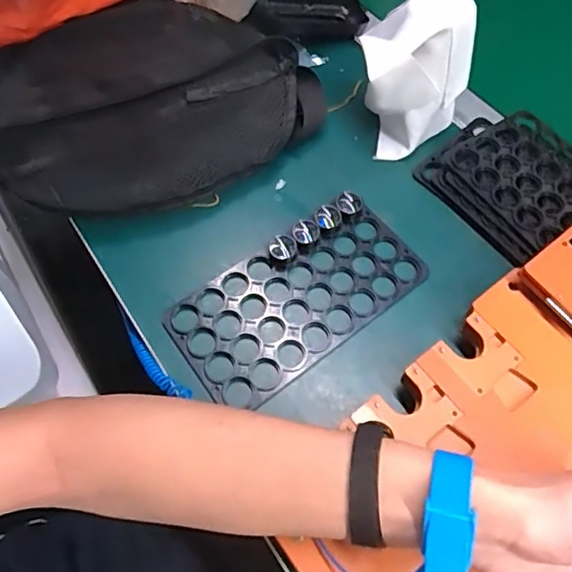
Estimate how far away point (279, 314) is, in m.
0.438
